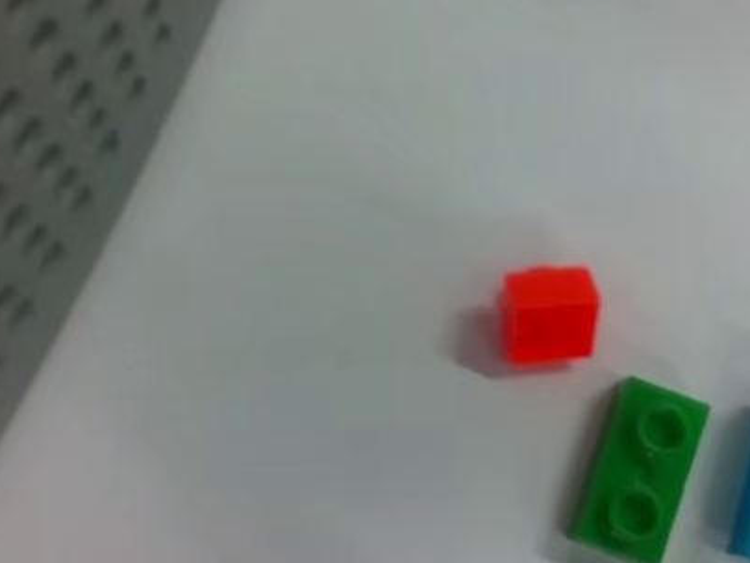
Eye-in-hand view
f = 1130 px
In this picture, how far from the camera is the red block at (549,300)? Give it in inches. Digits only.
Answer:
8.0
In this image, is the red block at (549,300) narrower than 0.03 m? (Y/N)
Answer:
Y.
